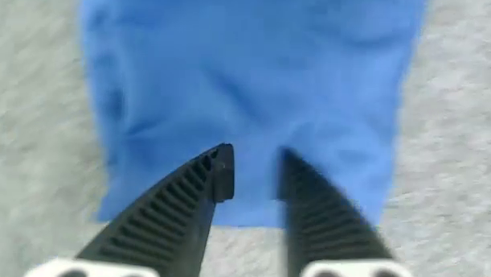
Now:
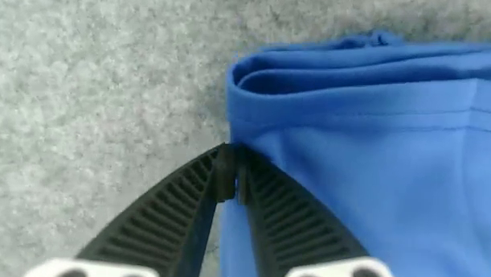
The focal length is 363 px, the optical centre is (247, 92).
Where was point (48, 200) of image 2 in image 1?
out of view
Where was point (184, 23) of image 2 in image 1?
out of view
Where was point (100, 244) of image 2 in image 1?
on the gripper
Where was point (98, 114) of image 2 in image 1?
out of view
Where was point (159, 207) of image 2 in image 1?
on the gripper
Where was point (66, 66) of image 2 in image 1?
out of view
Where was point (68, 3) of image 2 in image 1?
out of view
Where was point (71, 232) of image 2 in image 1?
out of view
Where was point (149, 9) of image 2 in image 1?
out of view
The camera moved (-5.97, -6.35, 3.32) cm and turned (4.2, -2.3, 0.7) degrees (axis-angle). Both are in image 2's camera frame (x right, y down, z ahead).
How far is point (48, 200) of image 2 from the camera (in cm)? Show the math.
Same point in image 1: out of view, so can't triangulate
Estimated depth: about 15.2 cm
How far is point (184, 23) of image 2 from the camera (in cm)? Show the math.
Same point in image 1: out of view, so can't triangulate
Estimated depth: about 13.6 cm
